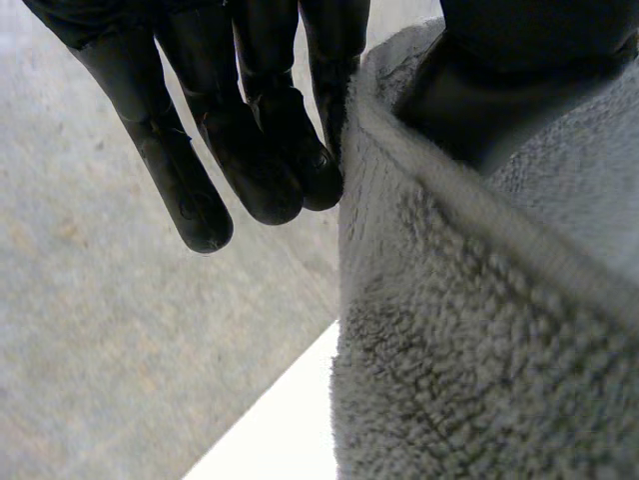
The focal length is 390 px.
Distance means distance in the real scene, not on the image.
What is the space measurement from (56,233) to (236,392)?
376 millimetres

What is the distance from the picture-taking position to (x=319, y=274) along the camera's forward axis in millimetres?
748

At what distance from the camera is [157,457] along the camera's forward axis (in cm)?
60.0

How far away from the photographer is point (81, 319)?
0.584 meters

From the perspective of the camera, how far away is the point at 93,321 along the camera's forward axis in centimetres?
58.9

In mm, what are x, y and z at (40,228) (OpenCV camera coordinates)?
(-417, -22, 579)

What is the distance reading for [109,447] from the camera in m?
0.577

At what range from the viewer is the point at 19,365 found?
547mm

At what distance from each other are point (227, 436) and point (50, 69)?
0.646 m

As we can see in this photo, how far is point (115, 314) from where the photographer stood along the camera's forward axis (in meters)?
0.603

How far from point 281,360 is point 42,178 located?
47.8 cm

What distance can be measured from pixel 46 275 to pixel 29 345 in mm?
101

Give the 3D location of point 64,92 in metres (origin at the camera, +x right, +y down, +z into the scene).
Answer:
(-0.405, -0.238, 0.614)

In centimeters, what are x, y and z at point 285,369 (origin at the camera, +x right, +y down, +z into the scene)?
(-6.3, 22.4, 69.6)

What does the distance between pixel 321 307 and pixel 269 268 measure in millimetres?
126

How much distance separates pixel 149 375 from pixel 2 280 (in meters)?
0.247

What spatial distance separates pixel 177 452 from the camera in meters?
0.611

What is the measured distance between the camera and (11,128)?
579 mm
